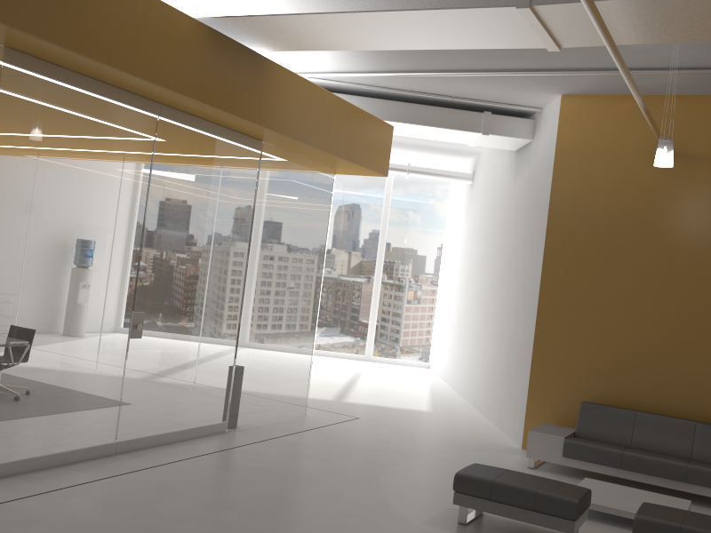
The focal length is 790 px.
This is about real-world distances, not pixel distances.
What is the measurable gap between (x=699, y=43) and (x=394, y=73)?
3666mm

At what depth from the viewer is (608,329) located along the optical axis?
9516 mm

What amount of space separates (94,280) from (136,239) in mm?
599

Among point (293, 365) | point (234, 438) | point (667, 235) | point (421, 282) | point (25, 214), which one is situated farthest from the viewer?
point (421, 282)

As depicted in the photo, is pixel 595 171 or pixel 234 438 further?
pixel 595 171

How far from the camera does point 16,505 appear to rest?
223 inches

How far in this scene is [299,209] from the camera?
972 centimetres

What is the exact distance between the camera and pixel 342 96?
36.0 ft

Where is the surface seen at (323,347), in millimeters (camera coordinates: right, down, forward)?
(-712, 1834, 17861)

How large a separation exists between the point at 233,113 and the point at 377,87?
11.9ft

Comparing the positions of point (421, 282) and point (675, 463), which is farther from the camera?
point (421, 282)

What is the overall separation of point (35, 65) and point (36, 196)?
40.1 inches

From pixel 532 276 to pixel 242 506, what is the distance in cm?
547

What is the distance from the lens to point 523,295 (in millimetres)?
10676

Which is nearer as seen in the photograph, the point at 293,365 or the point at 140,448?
the point at 140,448

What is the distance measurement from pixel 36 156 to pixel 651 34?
4882 mm

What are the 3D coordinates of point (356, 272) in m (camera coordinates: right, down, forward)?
(0.03, 0.13, 17.91)

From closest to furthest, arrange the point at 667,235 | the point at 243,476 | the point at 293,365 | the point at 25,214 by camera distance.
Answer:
the point at 25,214 < the point at 243,476 < the point at 667,235 < the point at 293,365

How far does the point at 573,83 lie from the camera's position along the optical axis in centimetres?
939

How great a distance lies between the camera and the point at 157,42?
6.53m

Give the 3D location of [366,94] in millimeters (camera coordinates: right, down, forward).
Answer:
(160, -2470, 11262)

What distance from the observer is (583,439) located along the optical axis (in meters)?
8.85

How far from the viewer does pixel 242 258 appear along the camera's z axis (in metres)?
8.78
